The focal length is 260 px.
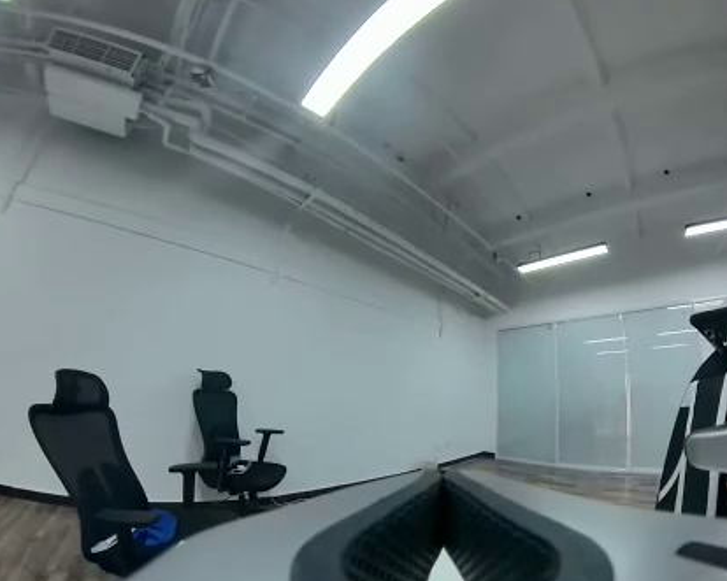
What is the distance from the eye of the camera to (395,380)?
10.018 ft

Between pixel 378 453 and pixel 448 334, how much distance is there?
2.012 m

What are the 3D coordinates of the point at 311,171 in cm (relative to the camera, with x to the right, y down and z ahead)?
(-56.2, -123.5, 281.2)

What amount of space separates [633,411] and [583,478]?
1167 millimetres

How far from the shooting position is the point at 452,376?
3.621 m

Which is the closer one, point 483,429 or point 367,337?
point 367,337

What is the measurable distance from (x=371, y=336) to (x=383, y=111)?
234.8cm

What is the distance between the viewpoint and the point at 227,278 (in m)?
2.308

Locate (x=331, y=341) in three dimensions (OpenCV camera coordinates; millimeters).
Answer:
(-340, 508, 2730)

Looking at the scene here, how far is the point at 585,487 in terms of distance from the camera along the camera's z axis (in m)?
1.764

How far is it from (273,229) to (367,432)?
2.303 metres

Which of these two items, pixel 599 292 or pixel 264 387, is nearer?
pixel 264 387

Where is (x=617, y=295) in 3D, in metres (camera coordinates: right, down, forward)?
(3.622, -0.109, 2.768)

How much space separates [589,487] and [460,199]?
4.057m

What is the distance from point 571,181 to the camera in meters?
2.617

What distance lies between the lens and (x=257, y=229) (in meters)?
2.561

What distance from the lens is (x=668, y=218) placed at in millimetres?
2263

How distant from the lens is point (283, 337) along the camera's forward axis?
97.05 inches

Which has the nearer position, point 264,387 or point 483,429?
point 264,387

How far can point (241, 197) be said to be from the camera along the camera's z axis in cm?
253.0

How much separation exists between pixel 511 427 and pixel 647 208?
158.24 inches
